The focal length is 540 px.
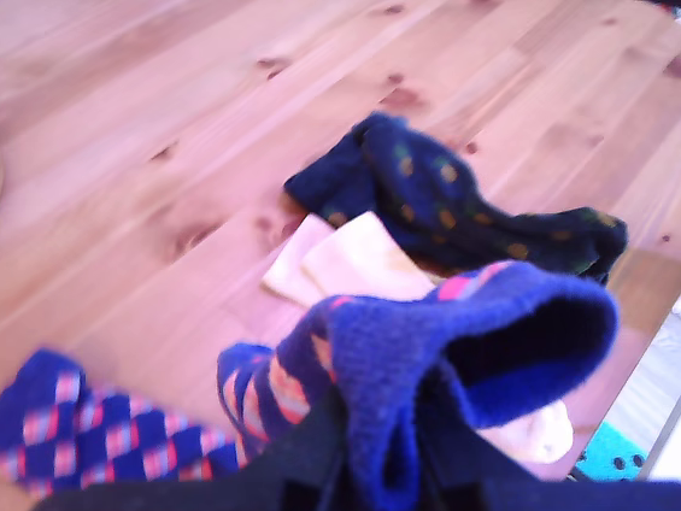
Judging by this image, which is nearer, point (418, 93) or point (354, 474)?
point (354, 474)

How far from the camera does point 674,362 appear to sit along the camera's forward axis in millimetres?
1204

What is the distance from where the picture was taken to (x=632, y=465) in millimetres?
1077

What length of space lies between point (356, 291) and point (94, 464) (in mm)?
207

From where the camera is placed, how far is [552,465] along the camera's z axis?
375mm

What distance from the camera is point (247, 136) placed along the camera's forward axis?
0.501 metres

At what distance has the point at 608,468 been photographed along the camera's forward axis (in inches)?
42.16

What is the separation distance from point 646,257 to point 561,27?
11.76 inches

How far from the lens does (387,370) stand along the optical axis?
0.091 metres

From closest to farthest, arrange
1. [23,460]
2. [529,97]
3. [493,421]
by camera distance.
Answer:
1. [493,421]
2. [23,460]
3. [529,97]

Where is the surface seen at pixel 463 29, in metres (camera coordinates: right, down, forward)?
(0.135, -0.248, 0.597)

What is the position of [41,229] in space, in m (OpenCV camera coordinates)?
(-0.234, -0.020, 0.438)

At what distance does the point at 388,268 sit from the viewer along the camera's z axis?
418 millimetres

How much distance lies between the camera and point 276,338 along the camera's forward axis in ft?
1.336

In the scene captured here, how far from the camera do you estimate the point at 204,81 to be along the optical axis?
531mm

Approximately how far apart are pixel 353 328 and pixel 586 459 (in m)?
1.155

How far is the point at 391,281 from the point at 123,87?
0.314 m

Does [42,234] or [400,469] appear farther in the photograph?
[42,234]

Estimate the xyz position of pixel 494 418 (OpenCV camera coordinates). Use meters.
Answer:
(0.036, 0.038, 0.126)

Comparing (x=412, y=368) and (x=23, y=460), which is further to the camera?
(x=23, y=460)

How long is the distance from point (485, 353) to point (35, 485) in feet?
1.034

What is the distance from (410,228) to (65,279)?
26.7cm

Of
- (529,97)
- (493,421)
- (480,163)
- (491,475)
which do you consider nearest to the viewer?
(491,475)
